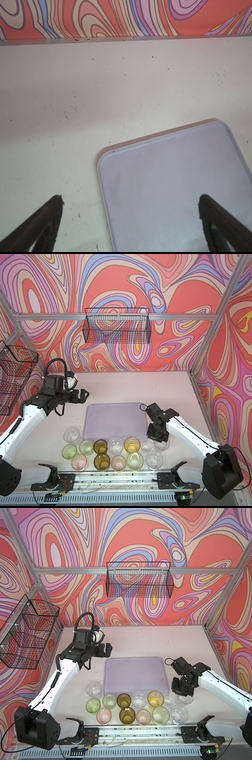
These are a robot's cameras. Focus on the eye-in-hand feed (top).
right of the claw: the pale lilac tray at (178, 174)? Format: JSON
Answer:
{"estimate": true}
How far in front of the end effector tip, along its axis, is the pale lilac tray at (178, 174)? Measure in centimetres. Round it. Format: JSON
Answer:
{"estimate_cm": 19}
